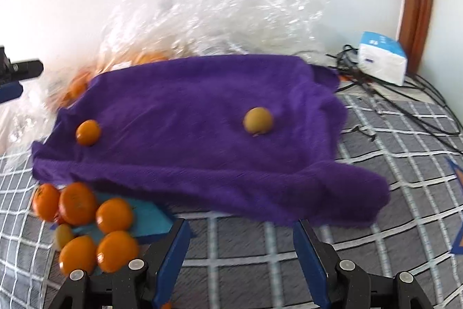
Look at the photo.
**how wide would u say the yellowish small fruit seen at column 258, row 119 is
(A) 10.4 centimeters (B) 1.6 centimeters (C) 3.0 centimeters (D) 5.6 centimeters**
C

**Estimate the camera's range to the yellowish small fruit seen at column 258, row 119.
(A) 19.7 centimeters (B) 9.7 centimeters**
A

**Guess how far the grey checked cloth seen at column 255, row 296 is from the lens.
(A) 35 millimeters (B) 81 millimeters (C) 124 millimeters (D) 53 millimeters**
C

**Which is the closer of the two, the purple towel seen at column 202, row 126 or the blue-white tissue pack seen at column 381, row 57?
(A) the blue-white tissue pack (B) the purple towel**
B

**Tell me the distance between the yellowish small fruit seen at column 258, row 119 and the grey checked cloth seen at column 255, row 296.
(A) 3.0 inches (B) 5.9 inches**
B

